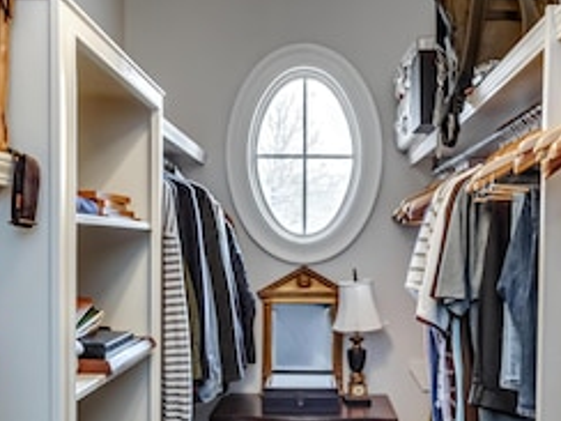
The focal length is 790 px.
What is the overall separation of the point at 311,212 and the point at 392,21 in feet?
2.85

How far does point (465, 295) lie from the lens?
1.74 m

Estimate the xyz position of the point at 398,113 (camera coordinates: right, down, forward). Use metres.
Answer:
(0.49, -0.39, 3.27)

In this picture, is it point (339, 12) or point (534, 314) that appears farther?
point (339, 12)

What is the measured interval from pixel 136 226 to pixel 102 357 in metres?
0.36

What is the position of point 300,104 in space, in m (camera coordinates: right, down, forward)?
(0.09, -0.45, 3.47)

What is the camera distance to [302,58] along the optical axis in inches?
135

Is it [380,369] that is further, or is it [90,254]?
[380,369]

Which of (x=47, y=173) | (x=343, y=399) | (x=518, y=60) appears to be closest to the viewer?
(x=47, y=173)

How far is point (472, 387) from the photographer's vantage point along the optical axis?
1.72 m

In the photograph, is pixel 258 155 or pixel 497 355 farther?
pixel 258 155

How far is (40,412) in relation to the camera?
4.22 ft

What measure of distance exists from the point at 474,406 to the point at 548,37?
810 mm

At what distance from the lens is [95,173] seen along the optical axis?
6.81ft

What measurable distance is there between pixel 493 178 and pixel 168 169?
1.34 meters

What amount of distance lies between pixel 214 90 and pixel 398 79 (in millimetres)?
790

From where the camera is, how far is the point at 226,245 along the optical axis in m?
2.77

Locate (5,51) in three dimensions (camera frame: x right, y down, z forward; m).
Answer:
(-0.43, -0.24, 1.29)

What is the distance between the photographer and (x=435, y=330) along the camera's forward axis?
1910mm

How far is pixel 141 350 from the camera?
187 centimetres

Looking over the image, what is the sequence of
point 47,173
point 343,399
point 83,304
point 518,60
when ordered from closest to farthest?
point 47,173, point 518,60, point 83,304, point 343,399

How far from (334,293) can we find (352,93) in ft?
2.80

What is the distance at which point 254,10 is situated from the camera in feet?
11.4
